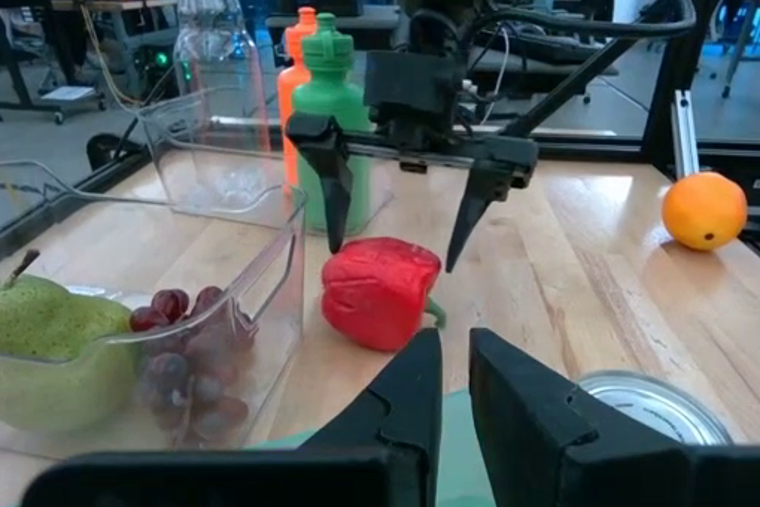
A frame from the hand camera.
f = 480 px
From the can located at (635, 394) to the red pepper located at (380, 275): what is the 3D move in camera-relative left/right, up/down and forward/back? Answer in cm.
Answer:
left: 14.7, up: 6.6 and forward: 4.7
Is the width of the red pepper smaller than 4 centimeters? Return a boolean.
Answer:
false
